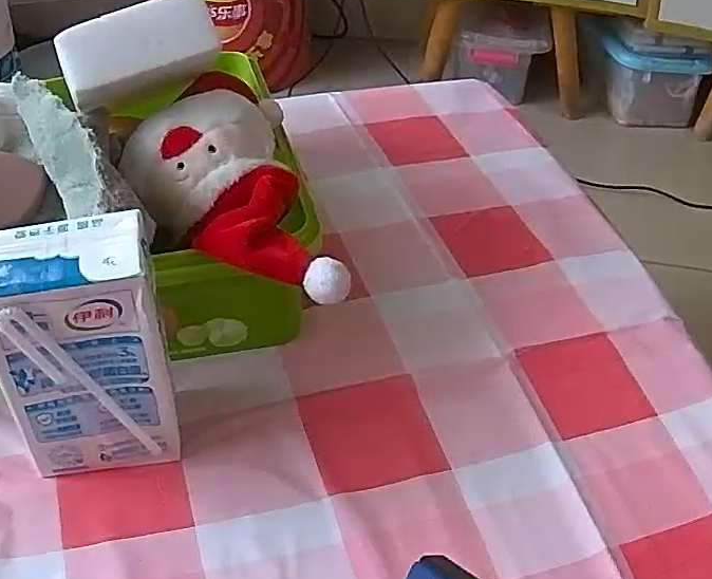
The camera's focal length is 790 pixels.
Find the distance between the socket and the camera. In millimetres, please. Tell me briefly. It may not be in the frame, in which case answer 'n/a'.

n/a

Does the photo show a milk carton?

yes

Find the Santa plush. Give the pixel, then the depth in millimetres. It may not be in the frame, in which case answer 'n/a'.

(219, 167), 335 mm

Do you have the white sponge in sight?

yes

